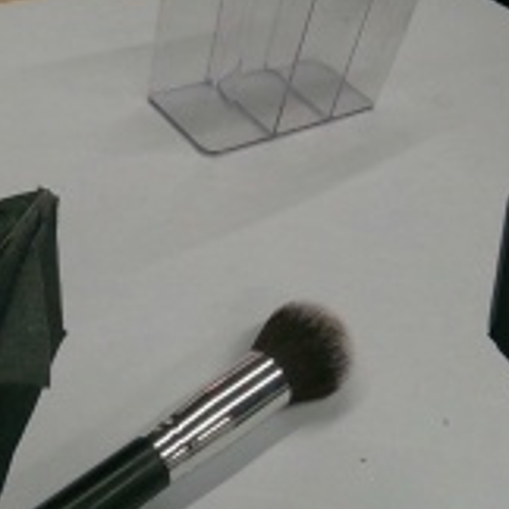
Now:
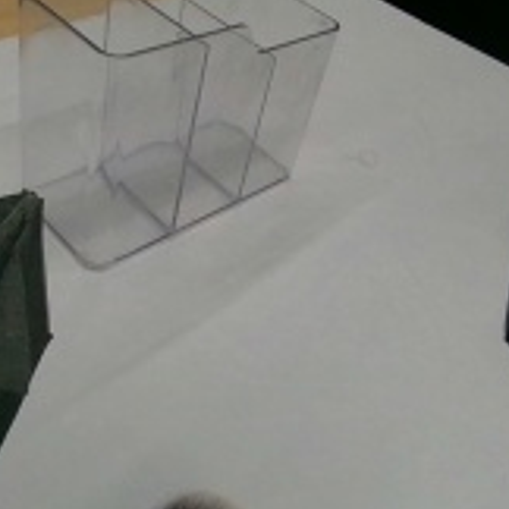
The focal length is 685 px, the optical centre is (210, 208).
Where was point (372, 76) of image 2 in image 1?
[448, 40]
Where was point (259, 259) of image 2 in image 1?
[346, 164]
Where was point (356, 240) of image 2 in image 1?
[431, 160]
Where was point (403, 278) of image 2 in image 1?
[472, 192]
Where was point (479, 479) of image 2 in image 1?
out of view
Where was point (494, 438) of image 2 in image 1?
out of view
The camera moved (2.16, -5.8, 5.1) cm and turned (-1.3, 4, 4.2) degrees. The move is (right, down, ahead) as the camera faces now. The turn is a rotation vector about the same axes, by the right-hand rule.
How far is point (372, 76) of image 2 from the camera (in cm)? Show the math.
Match in image 1: (448, 40)
Lens distortion: small
Corrected for the turn = (448, 40) rotated by (1.3, -4, -4.2) degrees = (384, 12)
Parallax in y = 12 − 76 = -64 px
Pixels from centre = 12 − 208 = -196 px
Depth = (focal length × move down − pixels from centre × move ahead) / parallax = (685 × (-5.8) − (-196) × 5.1) / (-64) = (-3973 − (-999.6)) / (-64) = -2973.4 / (-64) = 46.5 cm
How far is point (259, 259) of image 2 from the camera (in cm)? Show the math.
Match in image 1: (346, 164)
Lens distortion: small
Corrected for the turn = (346, 164) rotated by (1.3, -4, -4.2) degrees = (293, 141)
Parallax in y = 141 − 259 = -118 px
Pixels from centre = 141 − 208 = -67 px
Depth = (focal length × move down − pixels from centre × move ahead) / parallax = (685 × (-5.8) − (-67) × 5.1) / (-118) = (-3973 − (-341.7)) / (-118) = -3631.3 / (-118) = 30.8 cm
